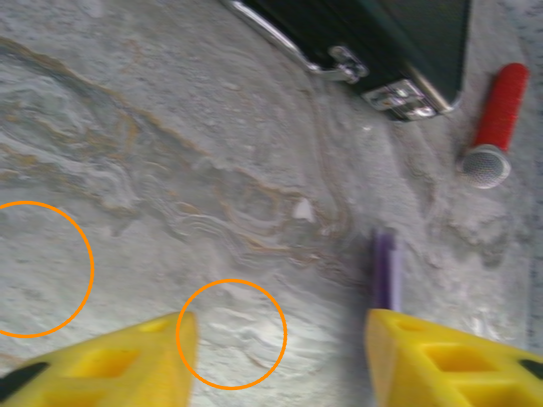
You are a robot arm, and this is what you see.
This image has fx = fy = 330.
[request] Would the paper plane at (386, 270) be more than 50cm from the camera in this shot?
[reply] No
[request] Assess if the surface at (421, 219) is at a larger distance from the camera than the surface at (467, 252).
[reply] No
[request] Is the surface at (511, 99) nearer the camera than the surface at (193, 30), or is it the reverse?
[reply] The surface at (193, 30)
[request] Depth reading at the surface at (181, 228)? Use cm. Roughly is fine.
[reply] 19cm
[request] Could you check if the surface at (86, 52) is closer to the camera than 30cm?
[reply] Yes
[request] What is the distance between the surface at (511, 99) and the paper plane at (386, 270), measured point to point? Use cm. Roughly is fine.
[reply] 33cm
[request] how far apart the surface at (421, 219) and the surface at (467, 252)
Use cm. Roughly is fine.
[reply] 13cm
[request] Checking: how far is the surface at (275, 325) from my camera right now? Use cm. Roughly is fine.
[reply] 24cm
